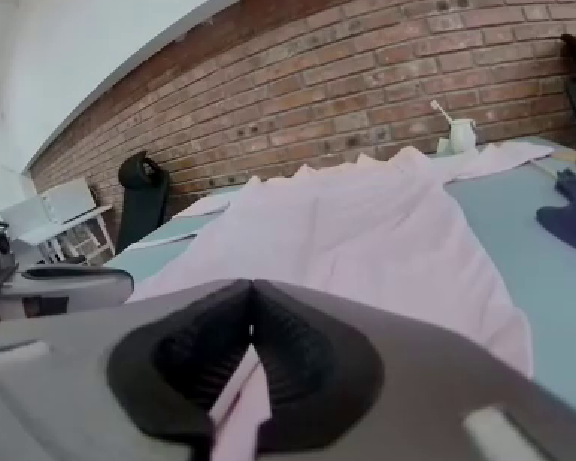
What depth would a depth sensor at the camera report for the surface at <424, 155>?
23.2 inches
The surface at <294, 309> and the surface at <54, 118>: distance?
80.6 inches
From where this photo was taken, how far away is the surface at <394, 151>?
26.7 inches
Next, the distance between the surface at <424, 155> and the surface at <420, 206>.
12.5 inches
